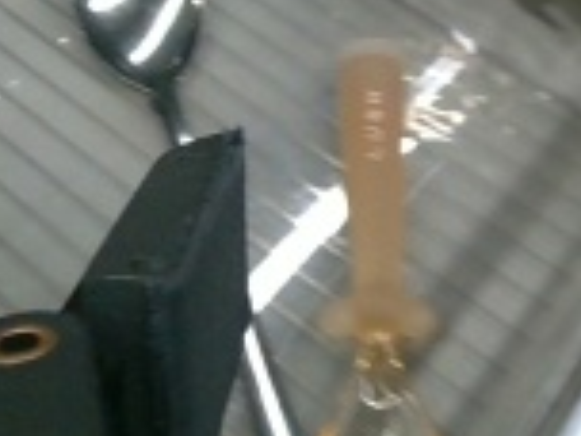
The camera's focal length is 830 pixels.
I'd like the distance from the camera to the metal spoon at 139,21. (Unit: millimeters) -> About 233 millimeters.
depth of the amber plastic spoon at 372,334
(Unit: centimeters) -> About 20.6 centimeters.
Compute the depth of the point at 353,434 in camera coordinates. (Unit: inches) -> About 7.7 inches.
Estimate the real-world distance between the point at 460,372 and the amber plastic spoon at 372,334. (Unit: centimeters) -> About 2.3 centimeters.
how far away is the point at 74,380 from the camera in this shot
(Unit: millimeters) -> About 65 millimeters.
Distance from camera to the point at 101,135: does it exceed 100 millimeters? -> Yes.
